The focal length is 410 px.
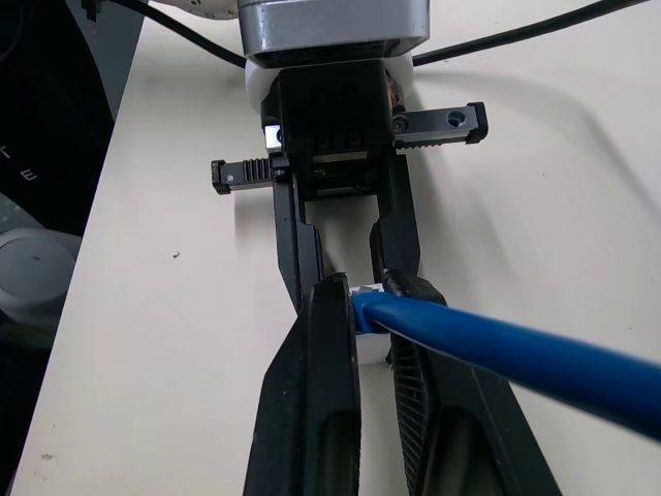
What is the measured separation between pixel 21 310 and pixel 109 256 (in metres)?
0.19

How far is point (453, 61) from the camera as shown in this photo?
0.23 meters

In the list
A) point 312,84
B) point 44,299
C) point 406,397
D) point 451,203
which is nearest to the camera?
point 406,397

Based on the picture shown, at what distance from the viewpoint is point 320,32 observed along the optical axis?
0.271ft

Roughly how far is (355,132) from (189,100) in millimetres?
131

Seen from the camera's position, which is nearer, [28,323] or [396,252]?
[396,252]

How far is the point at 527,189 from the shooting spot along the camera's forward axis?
0.649ft

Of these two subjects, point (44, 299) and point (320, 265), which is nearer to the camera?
point (320, 265)

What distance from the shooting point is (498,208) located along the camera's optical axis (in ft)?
0.64

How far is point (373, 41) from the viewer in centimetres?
8.6

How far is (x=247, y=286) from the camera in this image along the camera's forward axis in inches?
6.78

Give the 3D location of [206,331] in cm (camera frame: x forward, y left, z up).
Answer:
(16.5, 4.8, -3.4)

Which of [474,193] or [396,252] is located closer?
[396,252]

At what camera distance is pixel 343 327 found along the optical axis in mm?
73

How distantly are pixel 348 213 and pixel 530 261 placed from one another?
8.4cm

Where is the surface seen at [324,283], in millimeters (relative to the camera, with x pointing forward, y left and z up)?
(87, 0, -8)

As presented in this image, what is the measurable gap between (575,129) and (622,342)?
112 millimetres

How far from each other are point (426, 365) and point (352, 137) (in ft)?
0.29

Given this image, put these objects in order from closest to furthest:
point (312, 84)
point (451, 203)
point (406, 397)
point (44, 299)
1. point (406, 397)
2. point (312, 84)
3. point (451, 203)
4. point (44, 299)

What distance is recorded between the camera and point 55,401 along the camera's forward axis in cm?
15.5

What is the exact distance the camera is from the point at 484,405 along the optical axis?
0.197 ft

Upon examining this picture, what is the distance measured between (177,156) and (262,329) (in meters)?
0.10

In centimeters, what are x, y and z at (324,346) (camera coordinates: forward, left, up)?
(6.8, 0.0, -1.7)
